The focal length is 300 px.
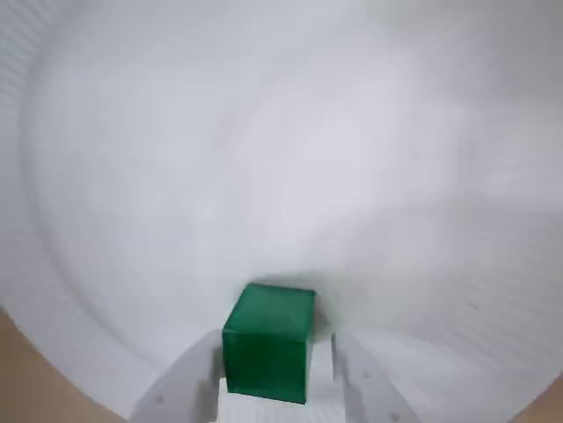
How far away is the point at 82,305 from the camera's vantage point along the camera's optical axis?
10.0 centimetres

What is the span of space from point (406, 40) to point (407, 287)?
5.7cm

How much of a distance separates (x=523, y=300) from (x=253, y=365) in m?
0.067

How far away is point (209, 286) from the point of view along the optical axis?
9.0cm

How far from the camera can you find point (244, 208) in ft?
0.264

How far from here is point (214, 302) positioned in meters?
0.091

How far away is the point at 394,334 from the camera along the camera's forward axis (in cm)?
8.4

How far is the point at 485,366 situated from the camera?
8.0 cm

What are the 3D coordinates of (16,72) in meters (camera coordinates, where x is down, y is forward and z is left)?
(-0.043, 0.081, 0.065)

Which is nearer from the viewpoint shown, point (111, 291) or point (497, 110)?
point (497, 110)

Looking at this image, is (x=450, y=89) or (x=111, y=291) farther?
(x=111, y=291)

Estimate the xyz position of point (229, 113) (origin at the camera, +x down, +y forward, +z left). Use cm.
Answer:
(-2.9, 7.4, 0.7)

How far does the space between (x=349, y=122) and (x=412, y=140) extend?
1.4cm

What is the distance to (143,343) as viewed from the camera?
0.101 metres

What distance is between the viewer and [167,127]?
0.078 m

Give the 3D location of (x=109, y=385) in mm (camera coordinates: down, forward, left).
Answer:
(54, 108, 52)

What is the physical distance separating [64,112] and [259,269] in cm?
6.7

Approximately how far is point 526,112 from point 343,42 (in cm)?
4.1

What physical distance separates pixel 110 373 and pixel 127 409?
1.6 cm

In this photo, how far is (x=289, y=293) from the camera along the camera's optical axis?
8.2 cm
